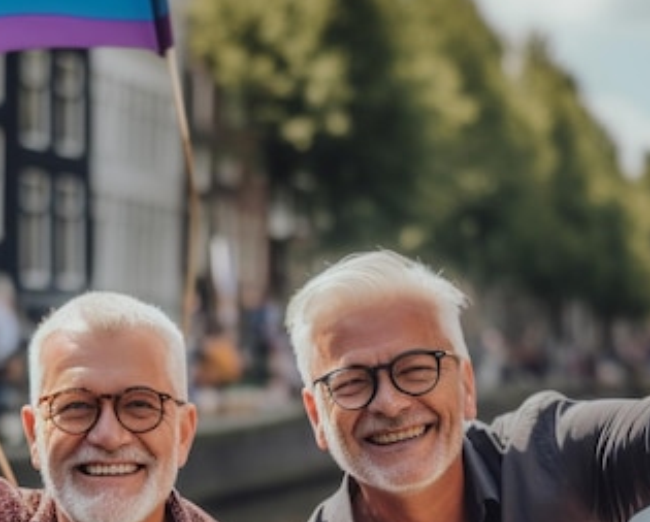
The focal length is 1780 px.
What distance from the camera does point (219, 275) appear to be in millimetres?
22555

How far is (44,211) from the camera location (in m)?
29.0

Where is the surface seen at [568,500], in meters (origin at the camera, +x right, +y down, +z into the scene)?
(0.37, 0.36, 2.66)

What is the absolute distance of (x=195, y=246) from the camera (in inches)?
147

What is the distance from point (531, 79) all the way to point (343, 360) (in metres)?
44.5

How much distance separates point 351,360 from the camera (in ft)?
8.84

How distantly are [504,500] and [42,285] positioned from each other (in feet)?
87.2

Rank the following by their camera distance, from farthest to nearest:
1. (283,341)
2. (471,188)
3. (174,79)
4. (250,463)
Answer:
(471,188) > (283,341) > (250,463) > (174,79)

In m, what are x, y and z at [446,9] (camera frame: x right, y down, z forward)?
(2.43, -5.01, 35.78)

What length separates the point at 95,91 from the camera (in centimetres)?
3131

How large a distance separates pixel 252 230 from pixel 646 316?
28.3 metres

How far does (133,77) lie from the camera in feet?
108

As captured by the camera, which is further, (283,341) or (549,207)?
(549,207)

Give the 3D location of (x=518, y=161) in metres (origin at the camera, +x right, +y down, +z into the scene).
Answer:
(4.12, -2.10, 37.90)

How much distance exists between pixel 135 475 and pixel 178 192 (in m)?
32.5

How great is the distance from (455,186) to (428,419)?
29.0m

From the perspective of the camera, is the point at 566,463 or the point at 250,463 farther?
the point at 250,463

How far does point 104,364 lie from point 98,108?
29.3 metres

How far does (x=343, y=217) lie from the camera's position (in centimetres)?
2958

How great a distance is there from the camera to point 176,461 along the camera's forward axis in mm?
2567

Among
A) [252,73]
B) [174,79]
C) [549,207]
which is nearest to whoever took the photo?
[174,79]

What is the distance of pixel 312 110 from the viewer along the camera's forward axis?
29100 millimetres

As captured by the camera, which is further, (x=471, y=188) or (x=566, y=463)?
(x=471, y=188)
